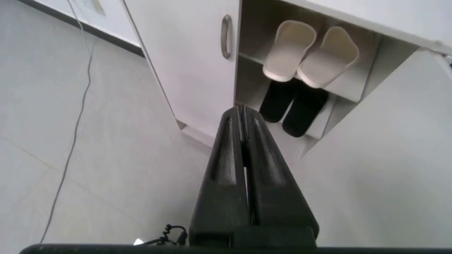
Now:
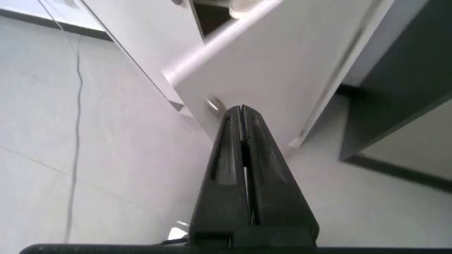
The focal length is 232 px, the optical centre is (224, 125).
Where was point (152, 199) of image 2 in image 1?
[141, 210]
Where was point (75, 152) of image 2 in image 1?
[70, 150]
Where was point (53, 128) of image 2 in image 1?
[51, 122]
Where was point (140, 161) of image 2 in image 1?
[134, 171]
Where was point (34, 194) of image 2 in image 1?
[17, 185]
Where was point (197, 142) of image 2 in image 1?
[193, 161]
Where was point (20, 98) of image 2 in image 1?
[23, 86]
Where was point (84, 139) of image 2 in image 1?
[82, 139]
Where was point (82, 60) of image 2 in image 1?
[95, 62]
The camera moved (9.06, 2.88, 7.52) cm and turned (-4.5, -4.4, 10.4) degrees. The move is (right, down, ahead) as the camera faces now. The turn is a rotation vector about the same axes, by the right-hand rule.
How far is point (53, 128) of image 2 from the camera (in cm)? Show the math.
Same point in image 1: (51, 122)
Lens distortion: small
Without the rotation = (51, 122) rotated by (4.5, 4.4, -10.4) degrees = (78, 133)
Parallax in x = 78 - 53 = 25 px
Pixels from centre = 78 - 224 = -146 px
Depth = (focal length × move right - pixels from centre × move ahead) / parallax = (232 × 9.06 - (-146) × 7.52) / 25 = (2101.92 - (-1097.92)) / 25 = 3199.84 / 25 = 128.0 cm
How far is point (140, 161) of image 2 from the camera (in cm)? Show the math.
Same point in image 1: (134, 171)
Lens distortion: small
Without the rotation = (134, 171) rotated by (4.5, 4.4, -10.4) degrees = (163, 165)
Parallax in x = 163 - 140 = 23 px
Pixels from centre = 163 - 224 = -61 px
Depth = (focal length × move right - pixels from centre × move ahead) / parallax = (232 × 9.06 - (-61) × 7.52) / 23 = (2101.92 - (-458.72)) / 23 = 2560.64 / 23 = 111.3 cm
